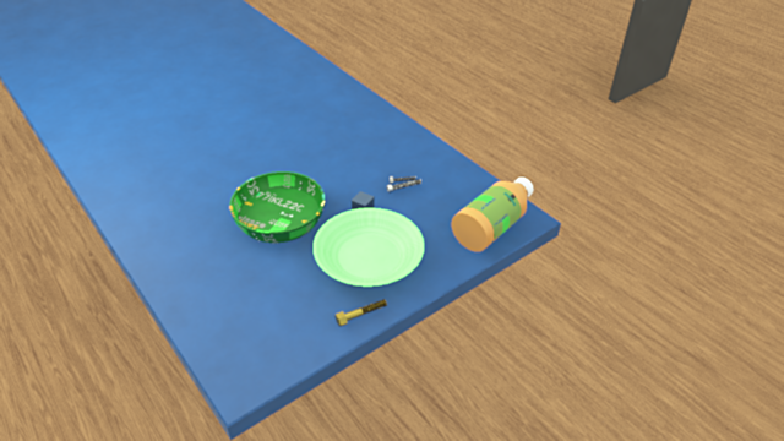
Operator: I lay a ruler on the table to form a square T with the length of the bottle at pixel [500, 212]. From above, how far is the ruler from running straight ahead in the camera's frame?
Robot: 48°
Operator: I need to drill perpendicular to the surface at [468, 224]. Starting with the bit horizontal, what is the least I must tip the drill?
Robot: 0°
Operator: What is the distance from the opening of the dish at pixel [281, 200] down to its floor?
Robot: 2.4 cm
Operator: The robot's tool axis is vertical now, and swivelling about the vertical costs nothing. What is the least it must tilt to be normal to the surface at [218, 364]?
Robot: 0°
